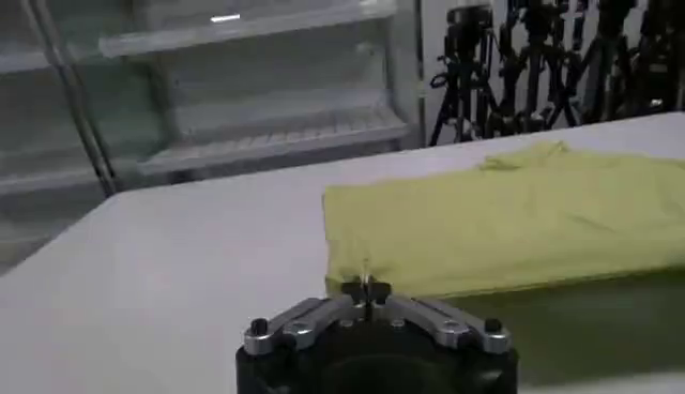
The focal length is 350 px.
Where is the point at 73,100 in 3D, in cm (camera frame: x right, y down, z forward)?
(-73.8, -27.7, 95.5)

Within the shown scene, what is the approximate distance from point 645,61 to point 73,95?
176.7 centimetres

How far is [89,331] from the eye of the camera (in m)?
0.346

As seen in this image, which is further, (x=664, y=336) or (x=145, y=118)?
(x=145, y=118)

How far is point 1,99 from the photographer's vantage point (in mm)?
1337

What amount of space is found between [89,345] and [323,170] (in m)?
0.447

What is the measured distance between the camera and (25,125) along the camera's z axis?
1.386m

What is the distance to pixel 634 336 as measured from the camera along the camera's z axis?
0.261m

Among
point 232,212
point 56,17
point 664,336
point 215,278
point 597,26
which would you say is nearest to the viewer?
point 664,336

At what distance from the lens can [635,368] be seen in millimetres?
239

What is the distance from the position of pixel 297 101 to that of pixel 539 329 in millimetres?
1344

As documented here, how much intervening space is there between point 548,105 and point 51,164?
193.3cm

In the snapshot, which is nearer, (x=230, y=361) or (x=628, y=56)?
(x=230, y=361)

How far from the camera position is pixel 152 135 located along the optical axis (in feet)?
4.292

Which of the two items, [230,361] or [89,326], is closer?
[230,361]

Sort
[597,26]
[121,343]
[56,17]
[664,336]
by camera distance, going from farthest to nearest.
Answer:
[597,26] → [56,17] → [121,343] → [664,336]

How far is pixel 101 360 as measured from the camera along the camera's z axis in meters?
0.310

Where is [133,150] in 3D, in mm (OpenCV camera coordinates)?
(-696, -169, 1161)

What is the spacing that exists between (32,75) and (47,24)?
574 mm

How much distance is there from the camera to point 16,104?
1.351 m

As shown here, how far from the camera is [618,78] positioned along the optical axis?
4.257ft

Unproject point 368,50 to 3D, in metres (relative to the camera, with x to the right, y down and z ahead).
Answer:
(0.100, -0.605, 1.414)

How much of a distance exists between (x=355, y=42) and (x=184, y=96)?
2.372 feet
